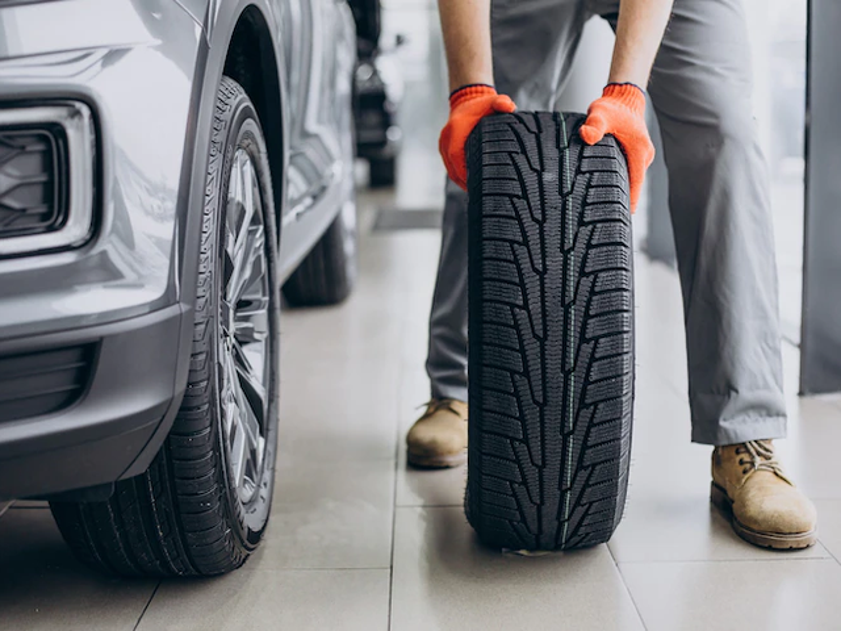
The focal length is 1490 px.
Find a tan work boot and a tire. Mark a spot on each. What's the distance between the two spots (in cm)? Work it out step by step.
Tan work boot: pixel (761, 497), depth ≈ 236.9 cm
Tire: pixel (201, 437), depth ≈ 199.2 cm
Difference in the image plane ≈ 84.2 cm
Depth difference = 236.9 − 199.2 = 37.7 cm
Straight-line distance = √(difference in the image plane² + depth difference²) = √(84.2² + 37.7²) = 92.3 cm
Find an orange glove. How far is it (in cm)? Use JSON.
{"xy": [623, 129], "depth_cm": 218.7}
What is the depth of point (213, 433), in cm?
201.8
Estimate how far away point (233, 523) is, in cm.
212.6
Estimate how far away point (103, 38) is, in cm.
178.6
